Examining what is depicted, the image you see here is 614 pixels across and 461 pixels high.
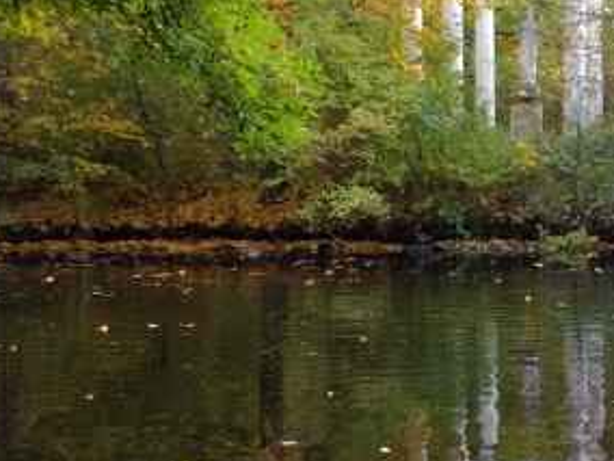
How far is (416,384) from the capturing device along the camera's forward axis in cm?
962

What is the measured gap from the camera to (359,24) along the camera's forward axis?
2169 cm

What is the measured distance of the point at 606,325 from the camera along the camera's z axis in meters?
12.6

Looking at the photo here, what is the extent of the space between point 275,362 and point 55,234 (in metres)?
12.6

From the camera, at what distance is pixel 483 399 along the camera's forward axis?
9.02 m

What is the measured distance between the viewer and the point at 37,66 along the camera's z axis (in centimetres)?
2180

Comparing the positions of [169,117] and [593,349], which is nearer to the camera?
[593,349]

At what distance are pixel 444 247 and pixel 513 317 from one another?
8162 mm

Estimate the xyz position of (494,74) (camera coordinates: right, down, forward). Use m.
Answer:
(3.64, -3.05, 24.79)

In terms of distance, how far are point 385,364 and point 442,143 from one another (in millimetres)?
11379

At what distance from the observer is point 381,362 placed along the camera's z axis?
1063 cm

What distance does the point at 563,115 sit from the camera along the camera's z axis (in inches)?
984

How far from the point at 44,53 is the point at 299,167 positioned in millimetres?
4425

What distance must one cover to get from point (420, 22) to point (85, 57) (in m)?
5.63

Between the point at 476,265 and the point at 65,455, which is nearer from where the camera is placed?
the point at 65,455

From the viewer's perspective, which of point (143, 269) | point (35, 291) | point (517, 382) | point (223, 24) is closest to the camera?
point (223, 24)

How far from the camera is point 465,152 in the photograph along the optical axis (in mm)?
21552

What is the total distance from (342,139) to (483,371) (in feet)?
38.3

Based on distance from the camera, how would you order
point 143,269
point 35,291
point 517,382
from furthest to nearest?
point 143,269, point 35,291, point 517,382

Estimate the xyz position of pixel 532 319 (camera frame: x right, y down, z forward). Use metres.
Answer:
(2.36, 0.93, 13.20)

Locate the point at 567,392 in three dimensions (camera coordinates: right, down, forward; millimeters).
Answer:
(1901, 1191, 9175)

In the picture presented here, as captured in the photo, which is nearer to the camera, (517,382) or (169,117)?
(517,382)

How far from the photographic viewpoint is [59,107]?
2208cm
